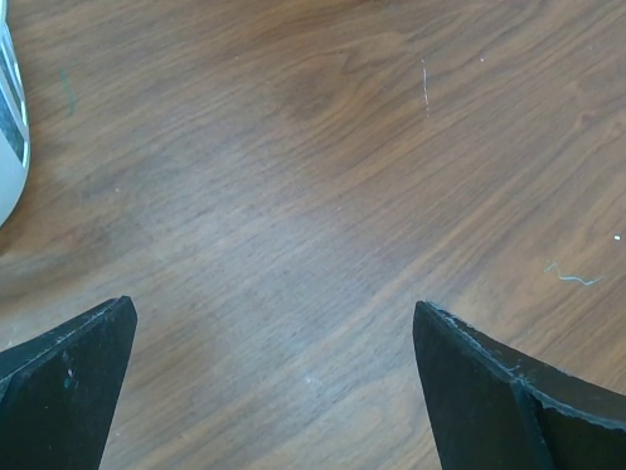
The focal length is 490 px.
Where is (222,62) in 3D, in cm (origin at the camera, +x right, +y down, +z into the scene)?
(-5.8, -11.1, 31.1)

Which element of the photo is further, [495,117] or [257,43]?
[495,117]

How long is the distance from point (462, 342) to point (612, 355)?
329 millimetres

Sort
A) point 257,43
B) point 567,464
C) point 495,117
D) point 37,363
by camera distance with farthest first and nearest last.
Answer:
point 495,117 → point 257,43 → point 37,363 → point 567,464

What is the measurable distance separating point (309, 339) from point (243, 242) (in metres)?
0.071

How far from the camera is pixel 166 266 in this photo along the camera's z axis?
28.1cm

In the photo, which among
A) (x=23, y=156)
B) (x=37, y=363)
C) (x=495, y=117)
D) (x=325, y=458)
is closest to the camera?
(x=37, y=363)

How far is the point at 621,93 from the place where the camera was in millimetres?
416

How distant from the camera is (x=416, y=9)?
0.365 m

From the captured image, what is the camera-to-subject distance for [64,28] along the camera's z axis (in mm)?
284

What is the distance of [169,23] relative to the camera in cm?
30.5

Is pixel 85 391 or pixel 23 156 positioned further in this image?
pixel 23 156

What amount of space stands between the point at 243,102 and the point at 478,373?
0.253 m

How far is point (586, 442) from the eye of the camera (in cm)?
6.3

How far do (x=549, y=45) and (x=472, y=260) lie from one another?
197 mm

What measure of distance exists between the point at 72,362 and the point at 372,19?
32.1 centimetres

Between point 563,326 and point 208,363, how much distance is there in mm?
254

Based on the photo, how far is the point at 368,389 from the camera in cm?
30.6

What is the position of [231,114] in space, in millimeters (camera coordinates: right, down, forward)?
(-52, -76, 308)

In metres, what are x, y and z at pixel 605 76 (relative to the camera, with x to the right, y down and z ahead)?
(0.245, -0.133, 0.414)

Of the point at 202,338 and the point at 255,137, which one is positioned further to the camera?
the point at 255,137

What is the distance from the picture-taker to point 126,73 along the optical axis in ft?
0.957

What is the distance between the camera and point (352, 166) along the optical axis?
32.7cm
